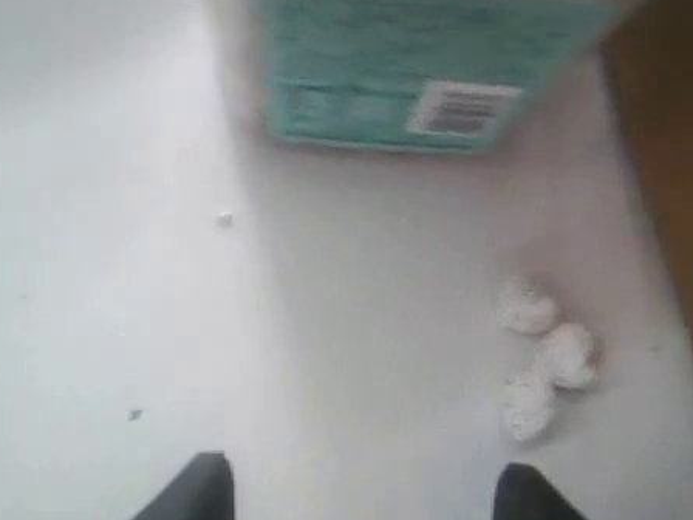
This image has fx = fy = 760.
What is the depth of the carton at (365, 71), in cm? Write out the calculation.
Physical size ~ 6.7 cm
Opposite edges: (259, 71), (557, 71)
Size in the image = 557 - 259 = 298 px
Distance from the camera = focal length * physical size / size in the image = 760 * 6.7 / 298 = 17.1 cm
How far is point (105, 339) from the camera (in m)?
0.23
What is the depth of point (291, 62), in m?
0.17
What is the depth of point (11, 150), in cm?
23.2
